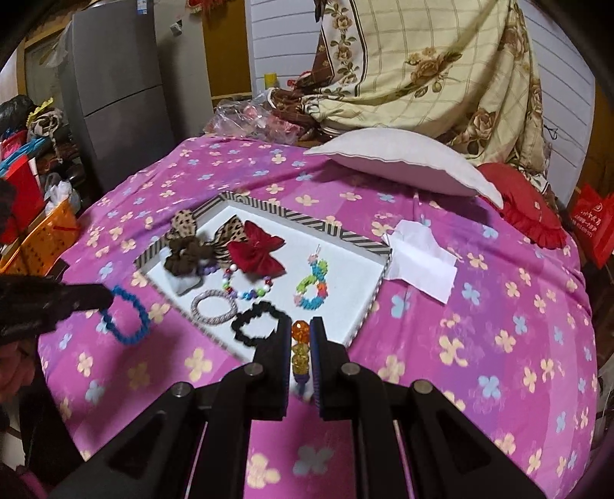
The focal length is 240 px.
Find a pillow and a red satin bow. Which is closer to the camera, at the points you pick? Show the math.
Pillow: pixel (403, 156), depth ~ 38.7 cm
Red satin bow: pixel (250, 255), depth ~ 31.3 cm
Compare the depths: 31.3 < 38.7
Closer to the camera: red satin bow
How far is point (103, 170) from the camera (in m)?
0.897
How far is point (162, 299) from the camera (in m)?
0.308
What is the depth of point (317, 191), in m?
0.484
